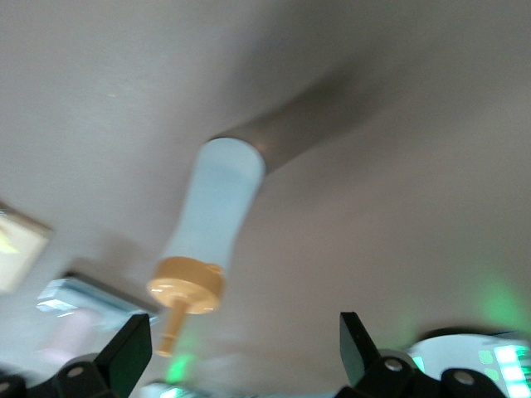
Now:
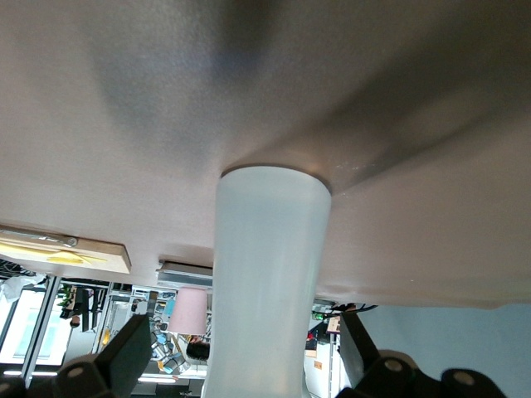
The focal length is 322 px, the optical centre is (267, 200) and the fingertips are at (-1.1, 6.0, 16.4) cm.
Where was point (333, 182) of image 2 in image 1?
[269, 163]
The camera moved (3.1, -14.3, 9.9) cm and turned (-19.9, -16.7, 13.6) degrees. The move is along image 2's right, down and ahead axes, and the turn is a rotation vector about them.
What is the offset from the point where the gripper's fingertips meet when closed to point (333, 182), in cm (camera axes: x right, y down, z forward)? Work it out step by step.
In image 1: (269, 163)
Lens distortion: small
Without the rotation = (269, 163) rotated by (19.9, 16.7, -13.6) degrees = (346, 24)
Disparity in y = 24 - 182 = -158 px
Pixels from centre = 24 - 200 = -176 px
Depth = (focal length · move down - pixels from centre · move ahead) / disparity = (322 · (-14.3) - (-176) · 9.9) / (-158) = (-4604.6 - (-1742.4)) / (-158) = -2862.2 / (-158) = 18.1 cm
Right of the camera = (x - centre x) · depth / focal length = (333 - 267) · 18.1 / 322 = 3.7 cm
Down from the camera = (y - centre y) · depth / focal length = (182 - 200) · 18.1 / 322 = -1.0 cm
Offset = (right, down, depth) - fingertips = (3.7, -1.0, 18.1) - (-1.1, 6.0, 16.4) = (4.8, -7.0, 1.7) cm
Between the fingers? no
